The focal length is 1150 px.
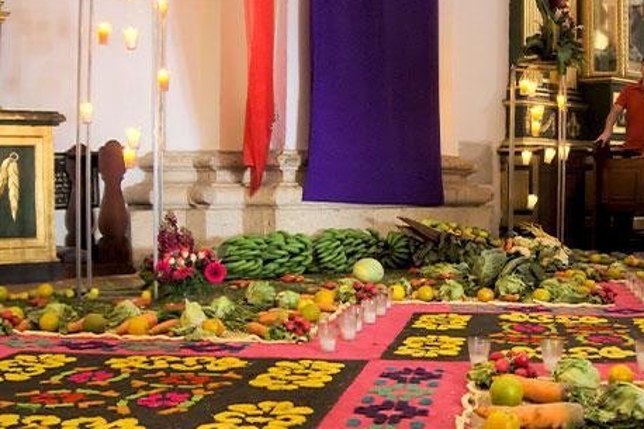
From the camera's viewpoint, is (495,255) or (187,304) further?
(495,255)

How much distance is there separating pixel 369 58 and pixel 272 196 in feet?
4.60

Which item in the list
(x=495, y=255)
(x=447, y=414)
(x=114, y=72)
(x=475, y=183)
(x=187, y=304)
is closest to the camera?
(x=447, y=414)

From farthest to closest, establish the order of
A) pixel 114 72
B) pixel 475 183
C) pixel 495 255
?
pixel 475 183, pixel 114 72, pixel 495 255

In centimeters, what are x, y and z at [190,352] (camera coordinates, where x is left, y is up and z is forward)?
(55, -59, 497)

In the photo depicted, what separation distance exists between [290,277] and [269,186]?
130cm

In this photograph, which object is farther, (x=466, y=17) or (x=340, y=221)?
(x=466, y=17)

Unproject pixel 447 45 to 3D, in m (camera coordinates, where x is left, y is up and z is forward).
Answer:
(-1.11, 1.49, 10.16)

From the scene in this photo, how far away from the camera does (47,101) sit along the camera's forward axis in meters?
8.31

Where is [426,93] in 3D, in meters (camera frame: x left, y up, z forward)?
(-0.88, 1.02, 9.69)

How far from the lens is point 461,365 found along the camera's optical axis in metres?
4.54

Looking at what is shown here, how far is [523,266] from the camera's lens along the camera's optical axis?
720cm

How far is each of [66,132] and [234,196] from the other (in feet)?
4.39

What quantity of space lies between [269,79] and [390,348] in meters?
4.19

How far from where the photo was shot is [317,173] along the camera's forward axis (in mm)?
9216

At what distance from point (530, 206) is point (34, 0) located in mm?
4354

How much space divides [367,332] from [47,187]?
2920 millimetres

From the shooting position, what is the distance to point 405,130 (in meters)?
9.59

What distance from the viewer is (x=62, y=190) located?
26.6ft

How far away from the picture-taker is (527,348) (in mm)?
4837

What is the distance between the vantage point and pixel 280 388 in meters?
4.15

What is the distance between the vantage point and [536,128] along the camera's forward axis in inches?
410

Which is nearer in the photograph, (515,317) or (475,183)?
(515,317)
